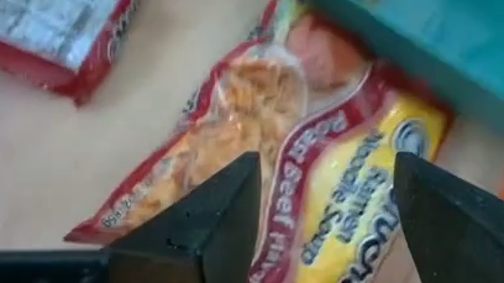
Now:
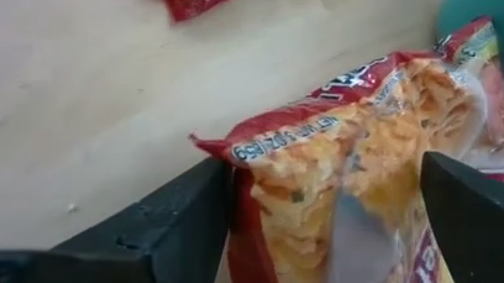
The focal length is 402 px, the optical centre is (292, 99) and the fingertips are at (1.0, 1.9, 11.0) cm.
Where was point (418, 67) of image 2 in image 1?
[235, 67]
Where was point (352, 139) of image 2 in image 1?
[184, 168]
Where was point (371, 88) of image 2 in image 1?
[205, 107]
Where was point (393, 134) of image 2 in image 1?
[218, 143]
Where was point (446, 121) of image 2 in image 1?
[280, 90]
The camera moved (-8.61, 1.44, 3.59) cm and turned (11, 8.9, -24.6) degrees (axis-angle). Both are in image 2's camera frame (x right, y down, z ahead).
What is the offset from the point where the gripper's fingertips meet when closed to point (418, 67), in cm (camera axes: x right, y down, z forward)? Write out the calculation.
Same point in image 1: (235, 67)
Lens distortion: small
Without the rotation = (235, 67) rotated by (-11, -8.9, 24.6) degrees = (174, 107)
Disparity in x = 174 - 418 = -244 px
Pixels from centre = 174 - 292 = -118 px
Depth = (focal length * move right - pixels from centre * move ahead) / disparity = (402 * (-8.61) - (-118) * 3.59) / (-244) = (-3461.22 - (-423.62)) / (-244) = -3037.6 / (-244) = 12.4 cm
Right of the camera = (x - centre x) * depth / focal length = (418 - 292) * 12.4 / 402 = 3.9 cm
Down from the camera = (y - centre y) * depth / focal length = (67 - 99) * 12.4 / 402 = -1.0 cm
From the fingertips = (right, down, depth) - fingertips = (3.9, -1.0, 12.4) - (1.0, 1.9, 11.0) = (2.9, -2.9, 1.4) cm
Between the fingers? no
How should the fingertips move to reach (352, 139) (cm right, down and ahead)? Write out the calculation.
Same point in image 1: (184, 168)
Lens distortion: small
Without the rotation = (184, 168) rotated by (-11, -8.9, 24.6) degrees = (70, 184)
Disparity in x = 70 - 352 = -282 px
Pixels from centre = 70 - 292 = -222 px
Depth = (focal length * move right - pixels from centre * move ahead) / disparity = (402 * (-8.61) - (-222) * 3.59) / (-282) = (-3461.22 - (-796.98)) / (-282) = -2664.24 / (-282) = 9.4 cm
Right of the camera = (x - centre x) * depth / focal length = (352 - 292) * 9.4 / 402 = 1.4 cm
Down from the camera = (y - centre y) * depth / focal length = (139 - 99) * 9.4 / 402 = 0.9 cm
From the fingertips = (right, down, depth) - fingertips = (1.4, 0.9, 9.4) - (1.0, 1.9, 11.0) = (0.4, -1.0, -1.6) cm
Between the fingers? maybe
